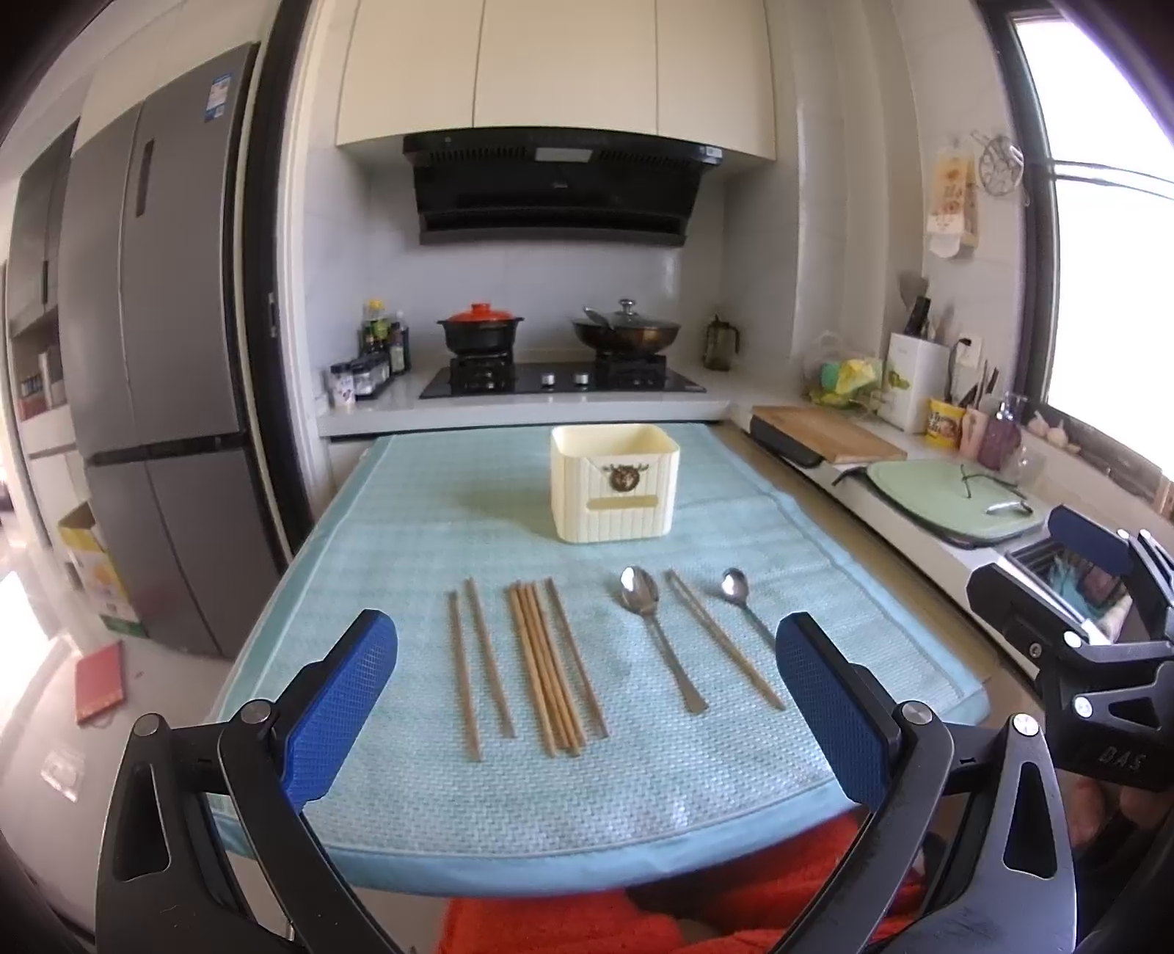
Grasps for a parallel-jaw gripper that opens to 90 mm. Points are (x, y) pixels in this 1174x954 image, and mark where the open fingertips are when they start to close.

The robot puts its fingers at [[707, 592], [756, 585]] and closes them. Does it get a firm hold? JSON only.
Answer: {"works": true}

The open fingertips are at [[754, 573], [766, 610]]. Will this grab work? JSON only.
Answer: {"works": false, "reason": "misses"}

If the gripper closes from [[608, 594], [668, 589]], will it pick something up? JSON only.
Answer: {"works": true}

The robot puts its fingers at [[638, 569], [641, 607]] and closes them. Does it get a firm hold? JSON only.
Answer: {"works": false, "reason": "slips"}

